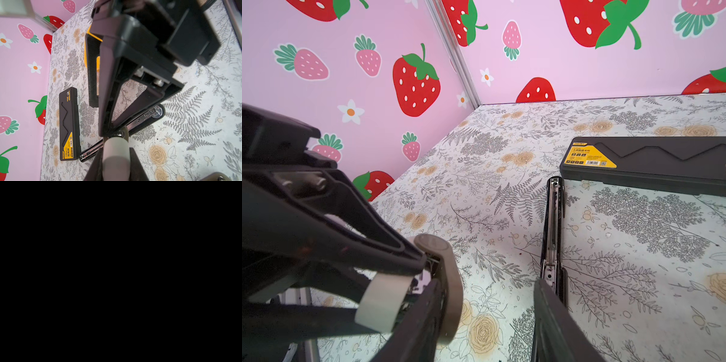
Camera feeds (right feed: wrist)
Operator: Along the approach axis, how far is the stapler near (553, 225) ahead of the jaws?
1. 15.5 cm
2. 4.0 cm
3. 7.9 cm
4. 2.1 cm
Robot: 1
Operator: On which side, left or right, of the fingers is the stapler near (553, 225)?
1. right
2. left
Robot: 1
